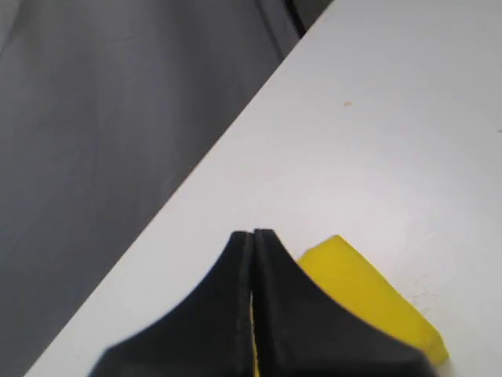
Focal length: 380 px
fingertips—the soft yellow sponge at (342,272) distance? (in inches) Just the number.
Answer:
6.4
